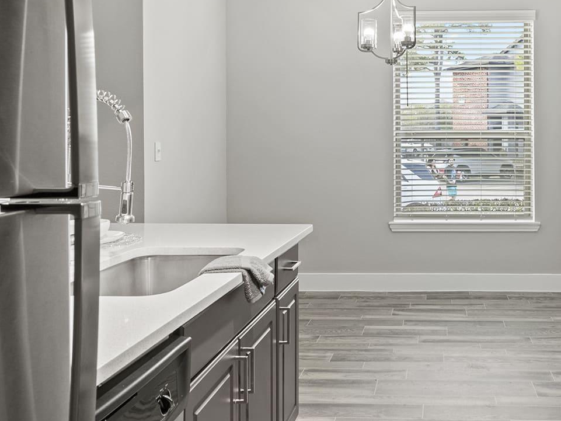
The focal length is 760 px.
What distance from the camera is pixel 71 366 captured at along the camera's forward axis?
0.85m

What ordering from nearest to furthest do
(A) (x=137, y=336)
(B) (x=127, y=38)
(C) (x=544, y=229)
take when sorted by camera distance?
1. (A) (x=137, y=336)
2. (B) (x=127, y=38)
3. (C) (x=544, y=229)

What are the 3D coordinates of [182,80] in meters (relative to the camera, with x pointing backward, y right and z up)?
(-5.02, -0.61, 0.84)

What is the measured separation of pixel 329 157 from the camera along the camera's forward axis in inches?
241

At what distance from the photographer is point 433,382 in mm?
3970

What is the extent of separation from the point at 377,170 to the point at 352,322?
1366 mm

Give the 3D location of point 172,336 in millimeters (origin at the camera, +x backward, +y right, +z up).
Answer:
(-1783, -228, -273)

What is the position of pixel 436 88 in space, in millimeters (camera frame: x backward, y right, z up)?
(-5970, 1259, 983)

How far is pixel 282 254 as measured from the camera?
3.02 meters

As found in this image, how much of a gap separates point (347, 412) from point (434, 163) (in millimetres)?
2876

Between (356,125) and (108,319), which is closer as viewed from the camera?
(108,319)

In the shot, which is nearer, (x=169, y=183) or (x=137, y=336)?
(x=137, y=336)

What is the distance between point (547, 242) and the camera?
5859 millimetres

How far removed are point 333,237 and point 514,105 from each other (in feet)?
5.89

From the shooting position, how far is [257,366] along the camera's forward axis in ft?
8.53

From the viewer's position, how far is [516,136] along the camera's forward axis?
5878mm

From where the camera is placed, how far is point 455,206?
6.03m

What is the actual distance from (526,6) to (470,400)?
3.41 meters

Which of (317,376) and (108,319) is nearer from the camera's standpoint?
(108,319)

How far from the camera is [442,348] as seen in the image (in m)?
4.55

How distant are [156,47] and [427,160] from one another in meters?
2.54

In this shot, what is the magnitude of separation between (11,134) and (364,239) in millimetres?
5478

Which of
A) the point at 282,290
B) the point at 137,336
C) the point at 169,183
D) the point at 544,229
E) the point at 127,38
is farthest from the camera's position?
the point at 544,229
